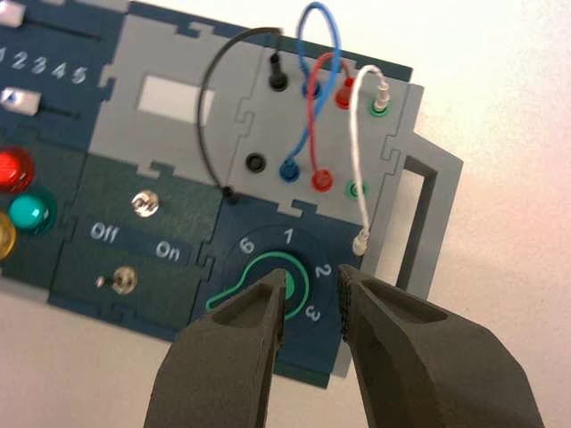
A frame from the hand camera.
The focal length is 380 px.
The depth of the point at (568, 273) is 0.321 metres.
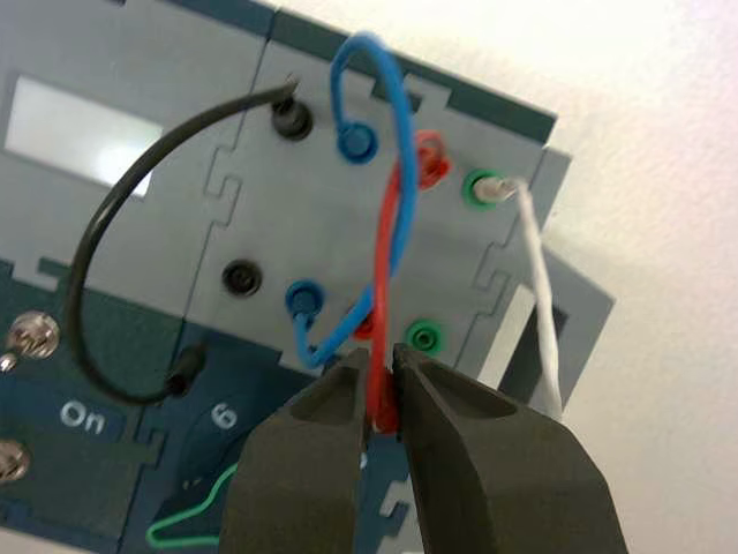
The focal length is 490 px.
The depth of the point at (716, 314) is 0.280 metres.
